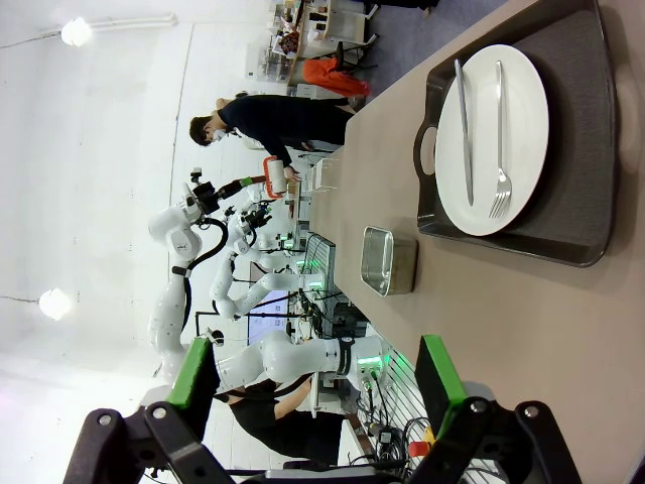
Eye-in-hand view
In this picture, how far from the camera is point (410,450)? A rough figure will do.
71 centimetres
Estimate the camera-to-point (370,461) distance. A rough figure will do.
108 centimetres
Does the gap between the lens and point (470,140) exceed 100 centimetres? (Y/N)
N
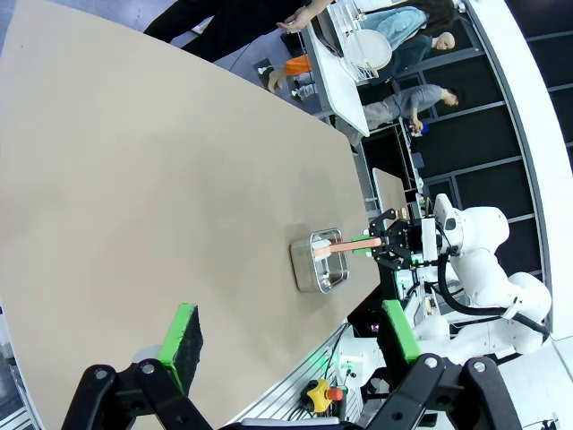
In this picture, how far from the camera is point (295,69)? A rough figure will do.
259 centimetres
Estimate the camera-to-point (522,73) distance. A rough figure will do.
299 centimetres
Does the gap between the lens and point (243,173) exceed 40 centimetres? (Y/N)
Y
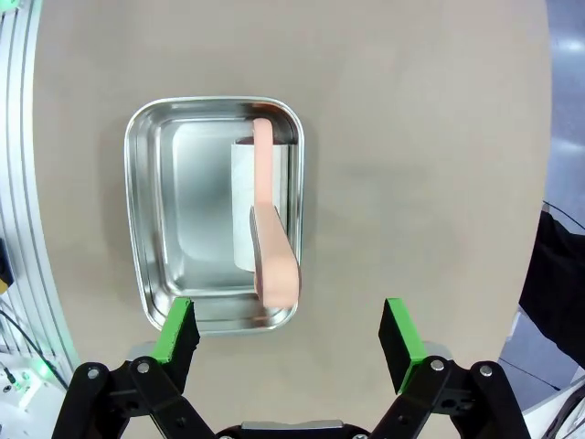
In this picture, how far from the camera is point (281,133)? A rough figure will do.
26 centimetres
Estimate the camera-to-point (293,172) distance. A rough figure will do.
24 centimetres
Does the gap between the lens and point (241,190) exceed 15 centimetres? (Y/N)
Y
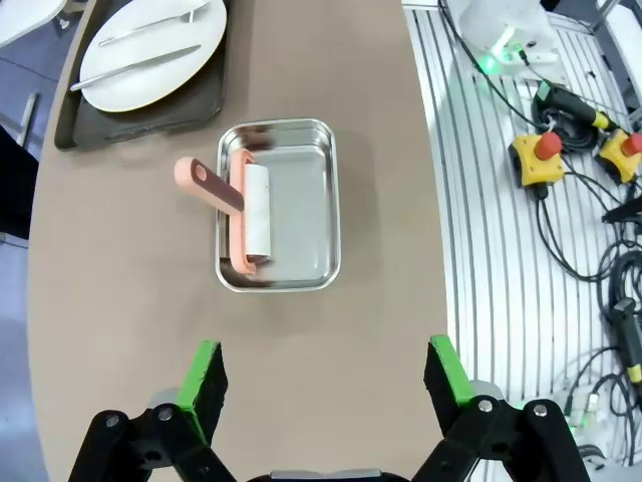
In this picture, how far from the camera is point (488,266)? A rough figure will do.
55 centimetres
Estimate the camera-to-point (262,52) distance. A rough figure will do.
46 centimetres
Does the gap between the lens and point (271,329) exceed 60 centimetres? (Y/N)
N
